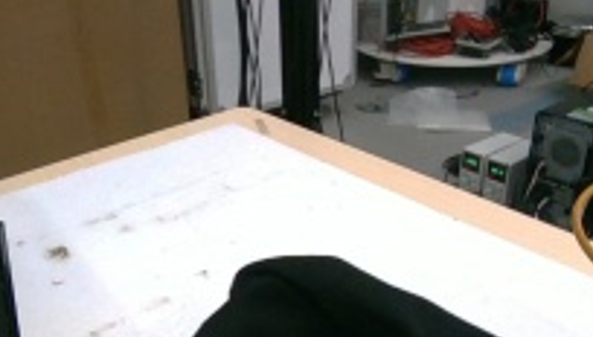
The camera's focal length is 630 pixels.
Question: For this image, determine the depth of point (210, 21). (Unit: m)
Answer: 2.277

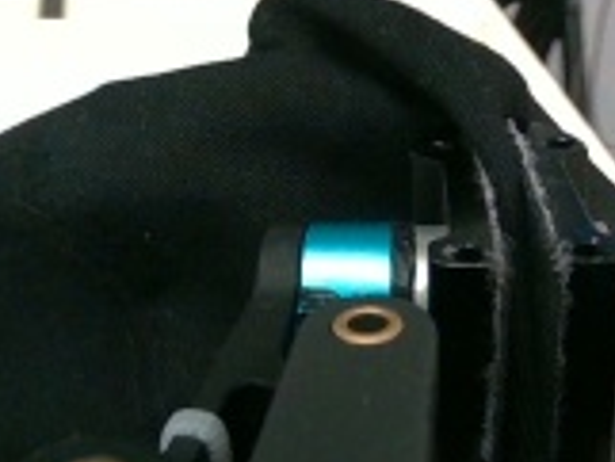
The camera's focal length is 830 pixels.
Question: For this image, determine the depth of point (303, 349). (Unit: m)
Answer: 0.068

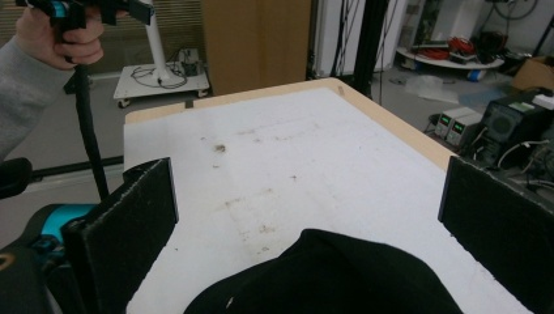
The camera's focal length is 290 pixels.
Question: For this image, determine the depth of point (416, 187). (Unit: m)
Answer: 0.452

